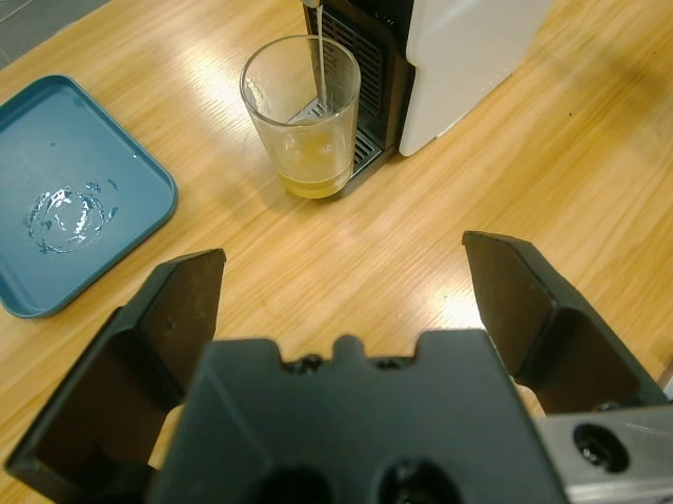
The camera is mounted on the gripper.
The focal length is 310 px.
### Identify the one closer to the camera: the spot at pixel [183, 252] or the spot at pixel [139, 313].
The spot at pixel [139, 313].

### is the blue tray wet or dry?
wet

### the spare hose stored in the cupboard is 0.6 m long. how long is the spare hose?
0.6 m

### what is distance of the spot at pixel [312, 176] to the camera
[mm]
225mm.

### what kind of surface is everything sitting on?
it's all on a light wood-grain tabletop.

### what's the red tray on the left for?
the tray on the left is blue, not red, and it just has a little liquid on it.

